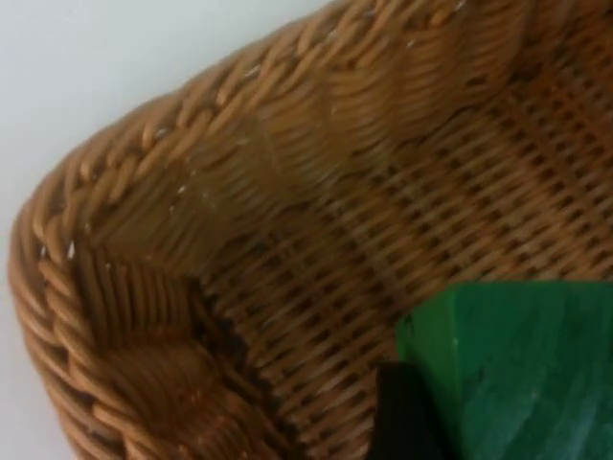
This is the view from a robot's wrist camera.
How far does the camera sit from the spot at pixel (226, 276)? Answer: approximately 184 millimeters
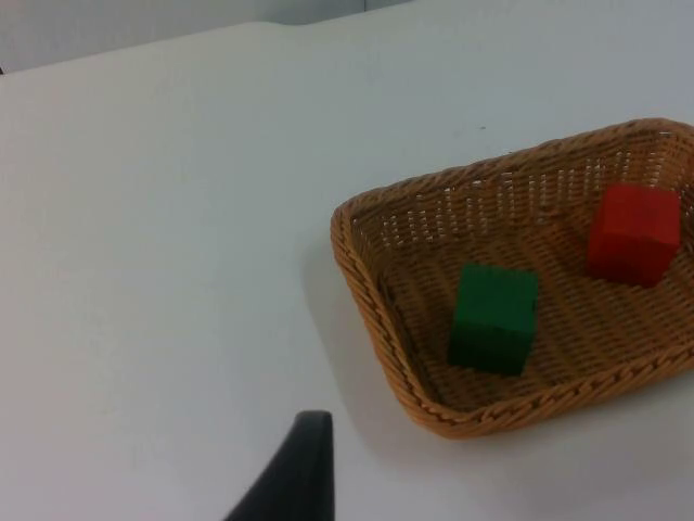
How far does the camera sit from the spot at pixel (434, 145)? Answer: approximately 599 millimeters
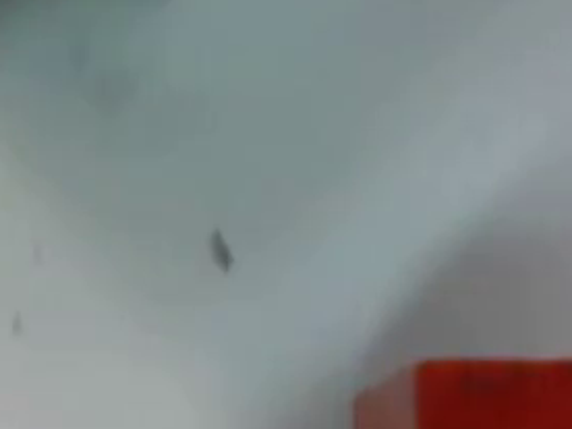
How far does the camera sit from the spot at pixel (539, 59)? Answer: approximately 165 millimeters
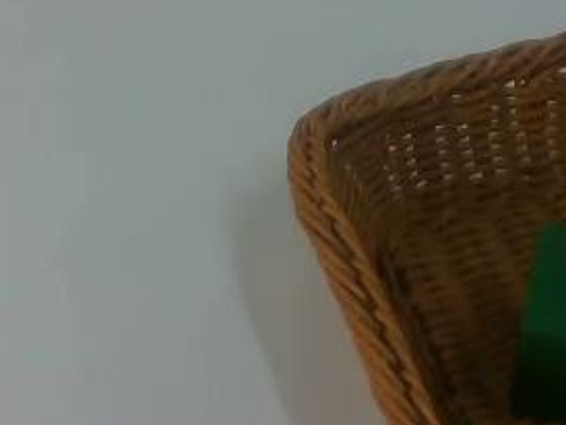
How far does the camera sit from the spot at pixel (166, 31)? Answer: approximately 594 millimeters
